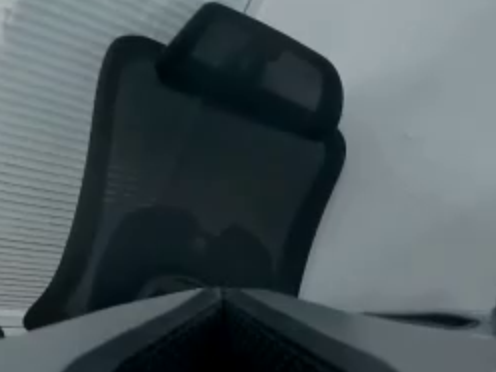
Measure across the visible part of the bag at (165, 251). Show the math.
True size ≈ 27.6 cm
Endpoints: (100, 261), (255, 239)
Size in pixels = sqrt((255 - 100)^2 + (261 - 239)^2) = 157 px
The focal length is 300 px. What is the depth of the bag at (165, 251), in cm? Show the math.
Depth = focal length * true size / size in pixels = 300 * 27.6 / 157 = 52.7 cm
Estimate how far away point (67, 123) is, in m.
0.542
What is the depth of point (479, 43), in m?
0.467
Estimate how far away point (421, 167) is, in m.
0.536
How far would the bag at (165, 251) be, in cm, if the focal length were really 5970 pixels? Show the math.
Depth = focal length * true size / size in pixels = 5970 * 27.6 / 157 = 1049.5 cm
